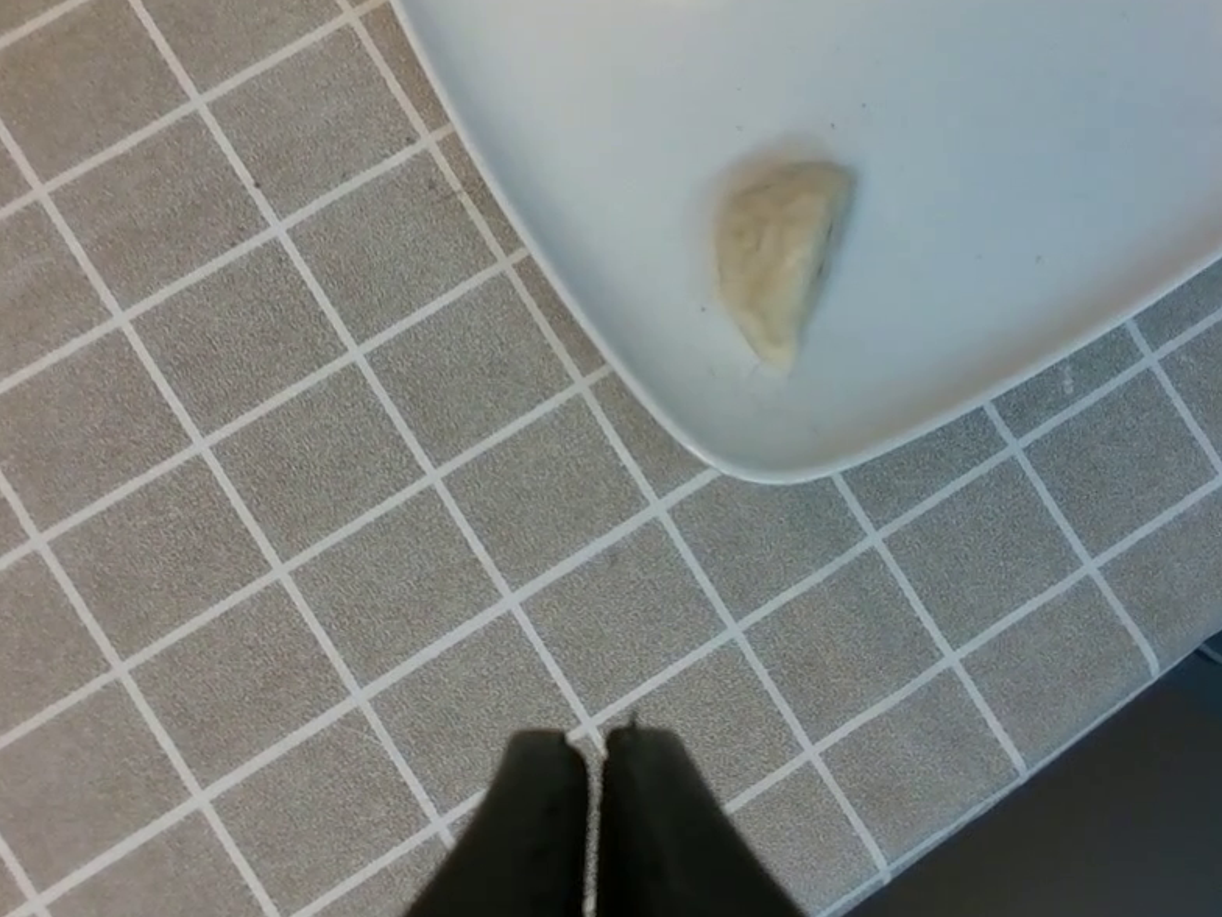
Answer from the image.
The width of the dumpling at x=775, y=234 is 3.1 centimetres.
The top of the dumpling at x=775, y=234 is 2.8 centimetres above the table.
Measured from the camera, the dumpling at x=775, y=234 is 37.0 centimetres away.
